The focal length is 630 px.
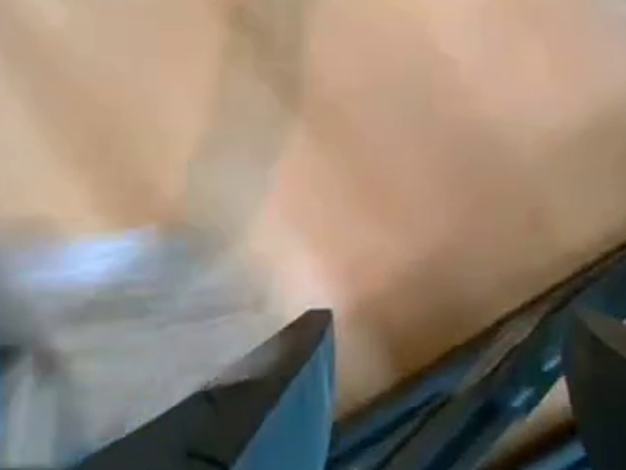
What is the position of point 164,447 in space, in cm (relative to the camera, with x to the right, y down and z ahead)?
(-1.4, 2.0, 6.3)

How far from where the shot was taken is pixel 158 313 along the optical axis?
0.32m

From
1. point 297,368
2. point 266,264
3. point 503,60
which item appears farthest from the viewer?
point 266,264

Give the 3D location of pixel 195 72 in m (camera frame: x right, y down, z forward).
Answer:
(-0.053, -0.075, 0.297)

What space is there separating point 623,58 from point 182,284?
0.23 metres

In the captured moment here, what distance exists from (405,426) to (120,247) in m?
0.16

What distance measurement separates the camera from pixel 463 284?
27.9 cm

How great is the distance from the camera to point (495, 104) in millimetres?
263

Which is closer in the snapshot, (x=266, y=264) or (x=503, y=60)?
(x=503, y=60)

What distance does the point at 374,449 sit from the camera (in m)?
0.28

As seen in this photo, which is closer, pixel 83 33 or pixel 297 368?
pixel 297 368

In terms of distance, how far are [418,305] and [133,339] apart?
14.5cm

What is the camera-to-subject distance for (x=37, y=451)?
0.34 m

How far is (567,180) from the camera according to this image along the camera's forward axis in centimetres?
26.0

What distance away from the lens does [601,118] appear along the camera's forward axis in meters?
0.25

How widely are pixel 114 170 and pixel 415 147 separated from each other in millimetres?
145

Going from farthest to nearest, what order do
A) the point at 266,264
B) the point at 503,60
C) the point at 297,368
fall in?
1. the point at 266,264
2. the point at 503,60
3. the point at 297,368

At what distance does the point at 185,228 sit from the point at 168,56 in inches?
3.15

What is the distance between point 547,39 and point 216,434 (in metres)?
0.24

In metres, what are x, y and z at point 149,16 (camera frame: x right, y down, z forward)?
(-0.074, -0.100, 0.299)

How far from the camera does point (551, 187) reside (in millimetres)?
262

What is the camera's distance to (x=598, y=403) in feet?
0.31

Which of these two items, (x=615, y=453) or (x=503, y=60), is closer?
(x=615, y=453)
